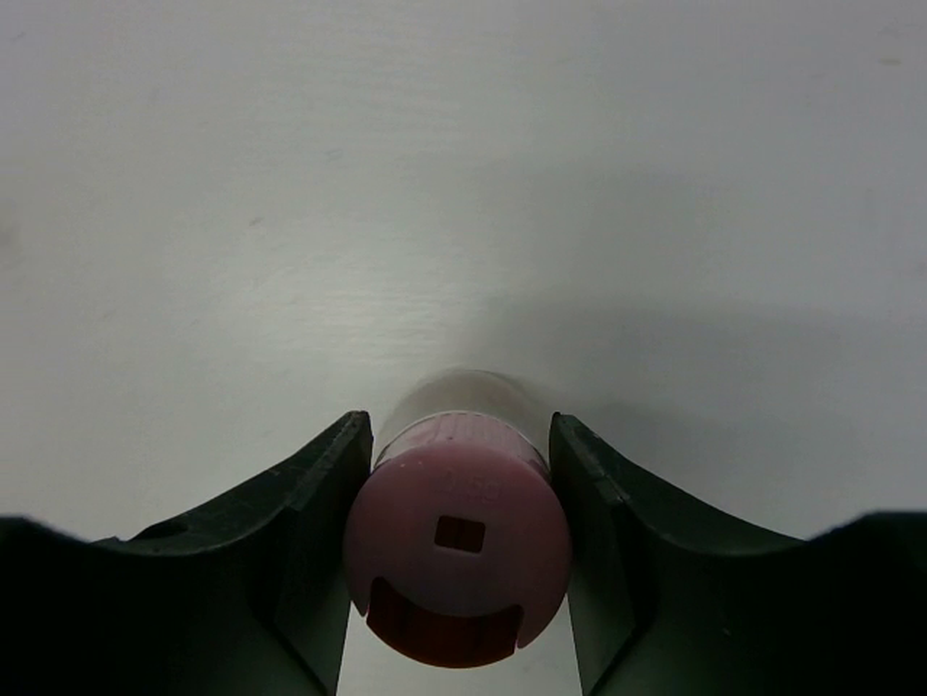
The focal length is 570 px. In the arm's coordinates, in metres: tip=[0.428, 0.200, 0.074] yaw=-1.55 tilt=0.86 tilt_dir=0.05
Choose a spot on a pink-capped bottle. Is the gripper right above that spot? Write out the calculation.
Pink-capped bottle: pixel (458, 551)
Going straight down, the gripper lands at: (458, 425)
Offset right in the picture ≈ 0.002 m
Offset up in the picture ≈ -0.018 m
Picture right, in the arm's axes = (cos(yaw), sin(yaw)) = (cos(-1.55), sin(-1.55)) = (0.021, -1.000)
Picture up, in the arm's axes = (-sin(yaw), cos(yaw)) = (1.000, 0.021)
Move = offset right × picture right + offset up × picture up = 0.002 × (0.021, -1.000) + (-0.018) × (1.000, 0.021) = (-0.018, -0.002) m
Goal = tip + move = (0.428, 0.200) + (-0.018, -0.002) = (0.410, 0.198) m
Length of the move = √((-0.018)² + (-0.002)²) = 0.018 m
Lined up (within 0.02 m)? 0.018 < 0.02, so yes
